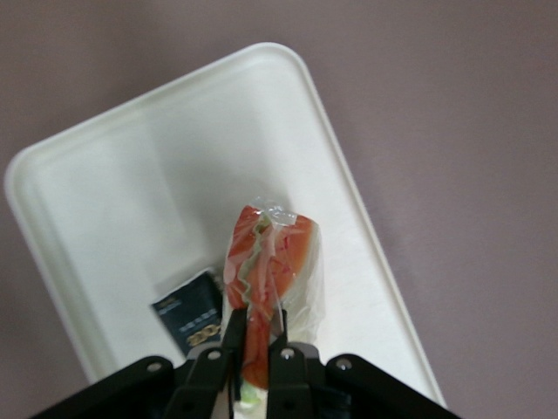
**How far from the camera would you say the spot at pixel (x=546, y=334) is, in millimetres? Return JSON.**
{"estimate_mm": 281}

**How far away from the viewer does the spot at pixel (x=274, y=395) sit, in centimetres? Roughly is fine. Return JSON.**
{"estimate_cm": 8}

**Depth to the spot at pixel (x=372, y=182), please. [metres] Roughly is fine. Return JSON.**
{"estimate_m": 0.28}

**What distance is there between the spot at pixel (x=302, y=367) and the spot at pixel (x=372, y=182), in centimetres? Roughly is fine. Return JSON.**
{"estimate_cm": 20}

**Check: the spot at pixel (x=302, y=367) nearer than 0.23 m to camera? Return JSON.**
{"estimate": true}

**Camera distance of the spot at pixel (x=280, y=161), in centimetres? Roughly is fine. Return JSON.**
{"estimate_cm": 28}

